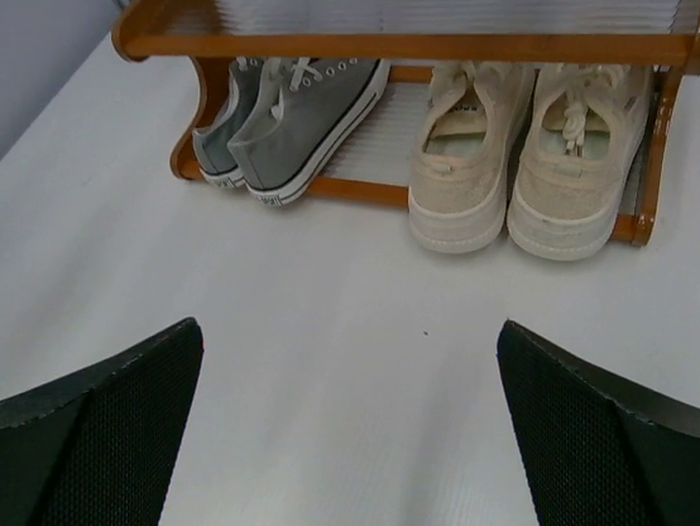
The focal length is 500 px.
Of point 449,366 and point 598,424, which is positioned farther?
point 449,366

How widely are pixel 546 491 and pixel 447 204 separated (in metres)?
0.280

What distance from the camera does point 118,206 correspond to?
0.584 meters

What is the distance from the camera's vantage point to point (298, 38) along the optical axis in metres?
0.394

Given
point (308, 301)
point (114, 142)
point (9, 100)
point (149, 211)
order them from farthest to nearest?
point (9, 100) > point (114, 142) > point (149, 211) > point (308, 301)

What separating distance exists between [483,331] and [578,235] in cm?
10.2

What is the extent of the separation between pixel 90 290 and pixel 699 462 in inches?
22.37

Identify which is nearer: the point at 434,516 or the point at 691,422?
the point at 691,422

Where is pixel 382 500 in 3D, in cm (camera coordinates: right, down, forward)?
(2.3, 17.0, 35.0)

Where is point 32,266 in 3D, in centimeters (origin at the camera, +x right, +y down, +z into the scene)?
(-36.8, 0.4, 57.2)

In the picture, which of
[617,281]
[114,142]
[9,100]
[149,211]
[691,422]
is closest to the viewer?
[691,422]

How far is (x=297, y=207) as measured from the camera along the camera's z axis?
1.663 ft

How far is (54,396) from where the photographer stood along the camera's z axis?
86 millimetres

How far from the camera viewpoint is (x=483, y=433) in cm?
35.4

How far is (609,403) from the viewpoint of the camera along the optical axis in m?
0.083

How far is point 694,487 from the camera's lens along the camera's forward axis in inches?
2.43

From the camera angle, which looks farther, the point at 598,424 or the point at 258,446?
the point at 258,446

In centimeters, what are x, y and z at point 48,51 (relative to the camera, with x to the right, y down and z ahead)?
(-49.5, -34.7, 81.4)

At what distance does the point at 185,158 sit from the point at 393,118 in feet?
0.793

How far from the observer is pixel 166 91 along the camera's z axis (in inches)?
26.85

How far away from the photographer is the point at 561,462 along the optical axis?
101mm

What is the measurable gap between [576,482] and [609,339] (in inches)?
12.10

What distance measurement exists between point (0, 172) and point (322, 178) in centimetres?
50.6
